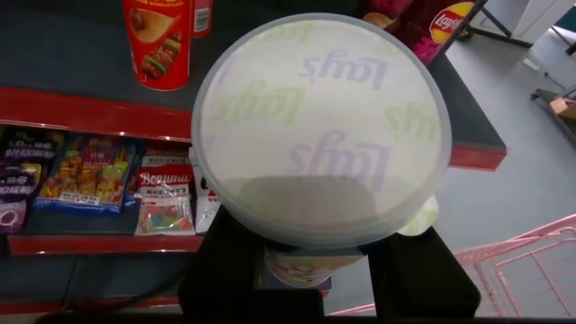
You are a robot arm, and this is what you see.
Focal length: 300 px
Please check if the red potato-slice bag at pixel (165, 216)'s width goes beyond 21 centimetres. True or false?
False
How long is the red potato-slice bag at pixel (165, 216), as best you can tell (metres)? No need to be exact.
0.16 metres end to end.
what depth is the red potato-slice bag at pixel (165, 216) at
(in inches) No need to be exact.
I'd estimate 27 inches.
